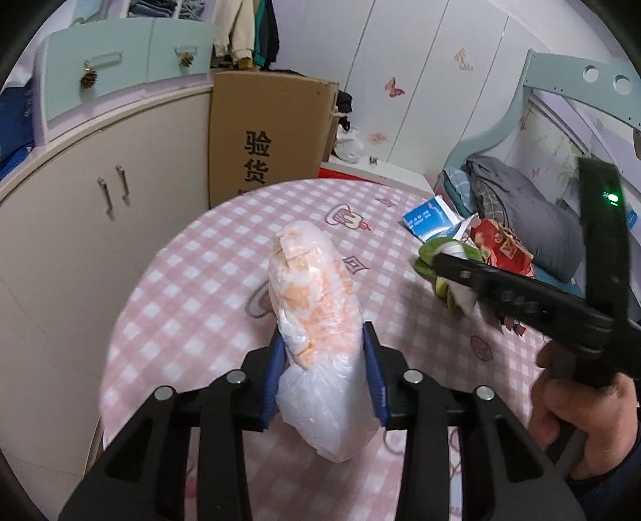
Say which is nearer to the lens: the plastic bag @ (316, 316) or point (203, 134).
The plastic bag @ (316, 316)

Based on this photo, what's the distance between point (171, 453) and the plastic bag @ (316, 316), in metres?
0.081 m

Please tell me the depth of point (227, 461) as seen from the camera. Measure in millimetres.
43 mm

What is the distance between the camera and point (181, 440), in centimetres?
5.2 cm

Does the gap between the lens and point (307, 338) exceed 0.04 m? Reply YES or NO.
YES

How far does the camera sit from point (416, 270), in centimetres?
25.4 cm

